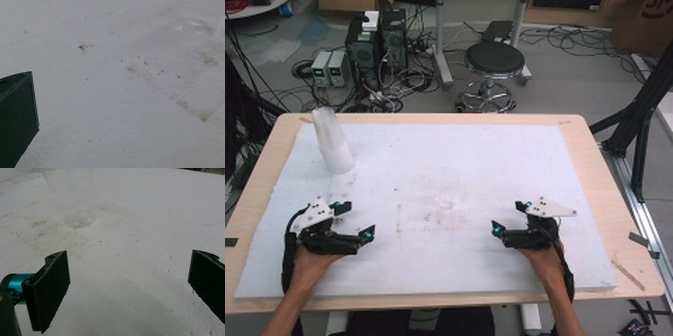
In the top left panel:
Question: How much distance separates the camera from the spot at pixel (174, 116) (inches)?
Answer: I'd say 6.6in.

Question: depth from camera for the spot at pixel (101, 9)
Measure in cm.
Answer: 28.3cm from the camera.

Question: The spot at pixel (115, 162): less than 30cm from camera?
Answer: yes

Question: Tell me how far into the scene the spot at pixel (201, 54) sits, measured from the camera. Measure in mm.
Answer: 230mm or so.

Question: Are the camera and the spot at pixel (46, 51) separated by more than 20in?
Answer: no

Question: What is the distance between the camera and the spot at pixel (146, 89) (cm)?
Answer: Roughly 18.4cm from the viewpoint.

